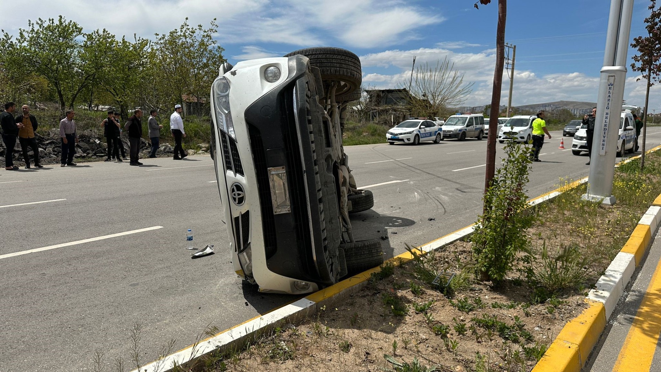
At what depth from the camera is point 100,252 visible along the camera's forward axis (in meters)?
4.73

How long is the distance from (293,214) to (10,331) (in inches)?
84.9

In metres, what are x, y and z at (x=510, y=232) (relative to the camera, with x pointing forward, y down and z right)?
(3.55, 0.39, 1.50)

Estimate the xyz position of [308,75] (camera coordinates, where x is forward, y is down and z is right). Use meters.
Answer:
(3.22, -0.83, -0.16)

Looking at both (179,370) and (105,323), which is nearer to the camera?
(179,370)

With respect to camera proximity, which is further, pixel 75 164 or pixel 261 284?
pixel 75 164

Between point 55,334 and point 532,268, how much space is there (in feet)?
12.8

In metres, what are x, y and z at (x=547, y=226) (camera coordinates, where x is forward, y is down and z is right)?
(5.90, 0.56, 3.00)

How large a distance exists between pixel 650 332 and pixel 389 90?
43.6 m

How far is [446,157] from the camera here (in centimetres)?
1673

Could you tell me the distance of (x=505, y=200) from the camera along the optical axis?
3547 mm

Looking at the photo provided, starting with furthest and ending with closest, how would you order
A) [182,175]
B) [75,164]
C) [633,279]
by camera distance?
[75,164] → [182,175] → [633,279]

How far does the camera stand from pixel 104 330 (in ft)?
10.1

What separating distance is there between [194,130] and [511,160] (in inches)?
774

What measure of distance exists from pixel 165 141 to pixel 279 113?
19.5 metres

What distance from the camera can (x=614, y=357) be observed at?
2.95 m

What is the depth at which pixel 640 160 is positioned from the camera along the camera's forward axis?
12602mm

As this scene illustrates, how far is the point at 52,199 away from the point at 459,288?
7.06m

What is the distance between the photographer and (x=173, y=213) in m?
6.61

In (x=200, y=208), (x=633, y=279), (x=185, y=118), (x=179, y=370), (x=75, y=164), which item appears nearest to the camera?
(x=179, y=370)

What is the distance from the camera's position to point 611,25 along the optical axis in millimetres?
6797

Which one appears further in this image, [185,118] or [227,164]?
[185,118]

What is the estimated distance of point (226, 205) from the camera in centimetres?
327
